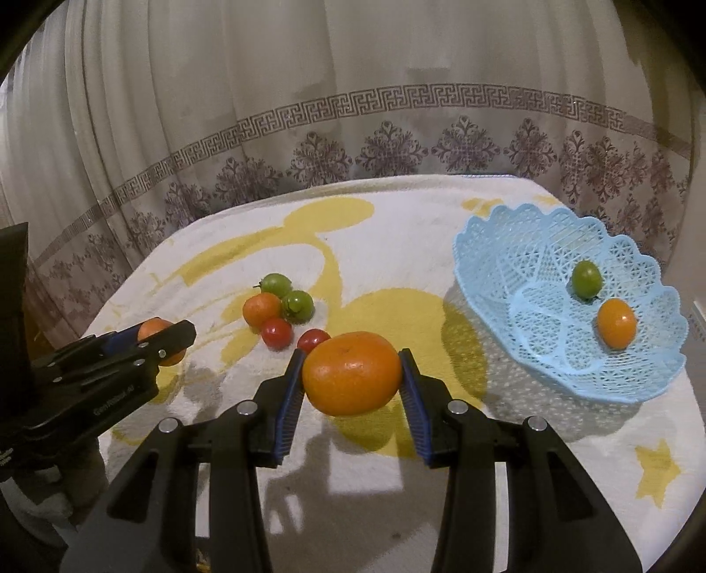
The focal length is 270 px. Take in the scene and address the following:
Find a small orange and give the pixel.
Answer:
(617,322)

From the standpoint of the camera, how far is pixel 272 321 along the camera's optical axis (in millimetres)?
230

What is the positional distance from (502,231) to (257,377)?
0.255 meters

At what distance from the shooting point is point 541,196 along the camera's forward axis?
0.331 metres

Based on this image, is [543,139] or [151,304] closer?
[151,304]

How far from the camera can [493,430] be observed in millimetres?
67

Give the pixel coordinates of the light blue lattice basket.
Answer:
(639, 375)

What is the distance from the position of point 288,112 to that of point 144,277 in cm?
41.8

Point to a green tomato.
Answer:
[585, 278]

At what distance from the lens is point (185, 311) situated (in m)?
0.295

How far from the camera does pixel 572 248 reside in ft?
0.676

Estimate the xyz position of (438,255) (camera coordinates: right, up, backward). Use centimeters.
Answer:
(9.5, 3.6, -27.8)

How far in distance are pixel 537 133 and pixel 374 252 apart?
0.478 meters

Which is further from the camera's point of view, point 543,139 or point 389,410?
point 543,139

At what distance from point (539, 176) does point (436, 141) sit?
0.256 m

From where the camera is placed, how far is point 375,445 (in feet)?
0.501

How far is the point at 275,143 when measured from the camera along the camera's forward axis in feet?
1.581

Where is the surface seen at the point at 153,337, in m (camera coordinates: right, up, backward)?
(-0.123, -0.030, -0.136)

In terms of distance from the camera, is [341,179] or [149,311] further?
[341,179]

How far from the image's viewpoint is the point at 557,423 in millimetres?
118

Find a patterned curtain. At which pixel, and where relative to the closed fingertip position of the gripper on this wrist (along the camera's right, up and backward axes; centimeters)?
(353, 110), offset (0.5, 37.6, -30.6)
